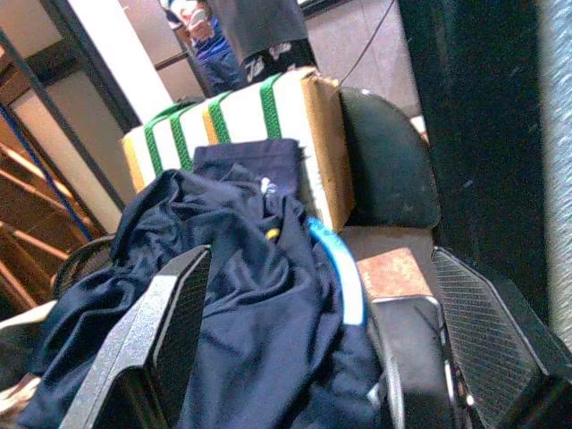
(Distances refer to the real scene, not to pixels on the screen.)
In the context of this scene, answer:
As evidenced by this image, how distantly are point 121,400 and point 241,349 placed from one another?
5.24 inches

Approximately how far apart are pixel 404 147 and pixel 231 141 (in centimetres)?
20.0

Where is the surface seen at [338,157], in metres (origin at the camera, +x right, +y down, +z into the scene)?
(0.057, -0.056, 0.397)

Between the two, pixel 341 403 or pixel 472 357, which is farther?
pixel 341 403

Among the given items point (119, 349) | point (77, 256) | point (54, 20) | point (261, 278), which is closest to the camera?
point (119, 349)

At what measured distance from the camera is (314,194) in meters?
0.363

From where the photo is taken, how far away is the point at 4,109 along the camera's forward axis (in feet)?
3.735

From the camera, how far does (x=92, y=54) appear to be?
105.1cm

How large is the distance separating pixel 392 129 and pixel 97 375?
1.351ft

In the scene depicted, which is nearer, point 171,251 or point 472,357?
point 472,357

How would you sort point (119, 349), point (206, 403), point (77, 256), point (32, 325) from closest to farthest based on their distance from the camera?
point (119, 349), point (206, 403), point (32, 325), point (77, 256)

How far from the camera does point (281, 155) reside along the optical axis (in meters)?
0.348

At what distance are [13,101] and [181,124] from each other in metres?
1.012

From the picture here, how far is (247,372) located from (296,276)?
0.299ft

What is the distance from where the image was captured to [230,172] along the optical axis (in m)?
0.363

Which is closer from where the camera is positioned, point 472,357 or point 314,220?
point 472,357

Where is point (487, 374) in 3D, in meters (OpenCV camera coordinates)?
(0.046, 0.038, 0.082)

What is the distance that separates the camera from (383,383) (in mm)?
188

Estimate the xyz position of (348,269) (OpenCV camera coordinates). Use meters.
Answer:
(0.043, 0.042, 0.253)

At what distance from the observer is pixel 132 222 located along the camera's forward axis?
0.363 meters

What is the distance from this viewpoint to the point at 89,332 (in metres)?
0.257

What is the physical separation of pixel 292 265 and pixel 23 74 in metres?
1.053

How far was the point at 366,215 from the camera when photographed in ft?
1.522
